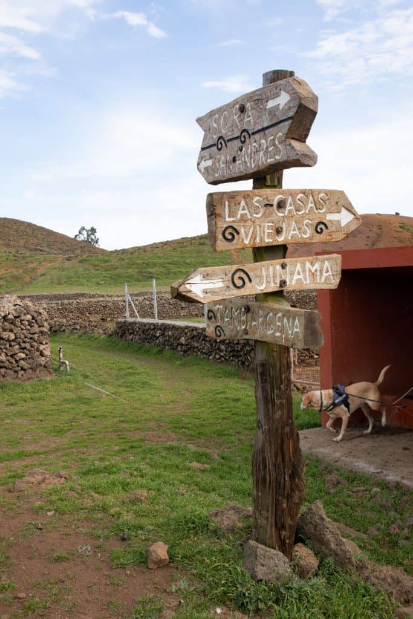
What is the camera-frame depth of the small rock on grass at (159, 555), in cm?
426.2
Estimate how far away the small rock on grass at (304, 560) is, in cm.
411.7
